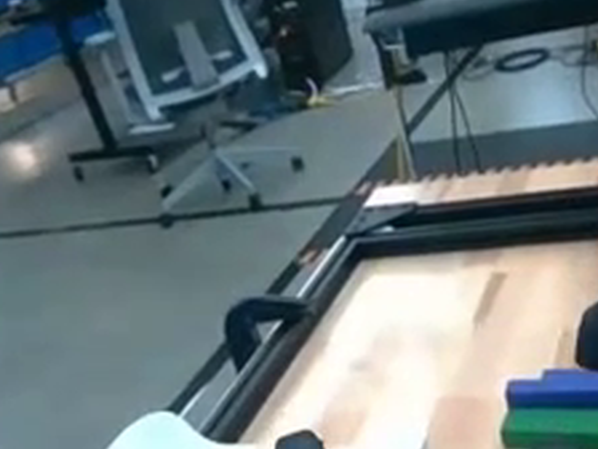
How far from the camera would you say the surface at (551,132) is? (Unit: metres) Number only. 3.36
Compute the norm of the vector from the surface at (356,276) to the surface at (113,132). (Unit: metres) Number only. 4.37
Along the viewing direction, how far away is the surface at (492,73)? (Unit: metres) Number only. 4.04
How far does the camera sit from the surface at (126,1)? (Unit: metres) Number only. 3.45
